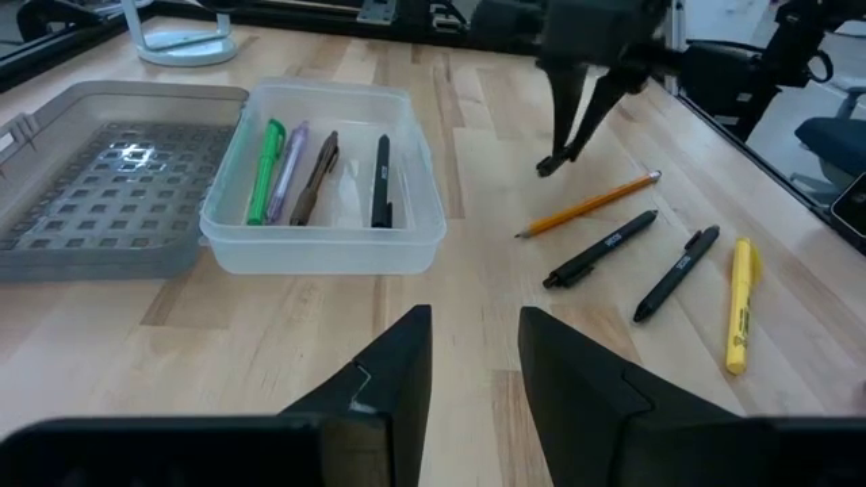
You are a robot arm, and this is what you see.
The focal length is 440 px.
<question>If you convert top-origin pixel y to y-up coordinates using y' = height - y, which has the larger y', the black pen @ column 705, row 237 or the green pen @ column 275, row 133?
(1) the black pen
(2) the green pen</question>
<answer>2</answer>
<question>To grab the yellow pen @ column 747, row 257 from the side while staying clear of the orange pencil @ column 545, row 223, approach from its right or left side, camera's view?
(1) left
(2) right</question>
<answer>2</answer>
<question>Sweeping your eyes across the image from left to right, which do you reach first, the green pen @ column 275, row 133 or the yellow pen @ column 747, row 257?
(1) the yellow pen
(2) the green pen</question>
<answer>2</answer>
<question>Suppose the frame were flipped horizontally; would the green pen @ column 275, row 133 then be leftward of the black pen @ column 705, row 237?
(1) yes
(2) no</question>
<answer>2</answer>
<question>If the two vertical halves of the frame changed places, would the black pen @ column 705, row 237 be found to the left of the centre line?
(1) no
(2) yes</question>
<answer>2</answer>
